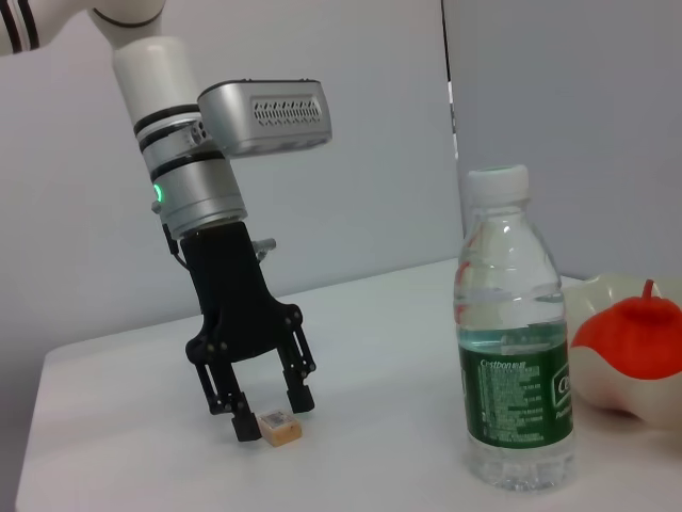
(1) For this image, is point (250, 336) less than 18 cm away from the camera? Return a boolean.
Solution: False
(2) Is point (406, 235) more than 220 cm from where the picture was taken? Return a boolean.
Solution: False
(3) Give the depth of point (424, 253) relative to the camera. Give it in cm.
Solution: 95.4 cm.
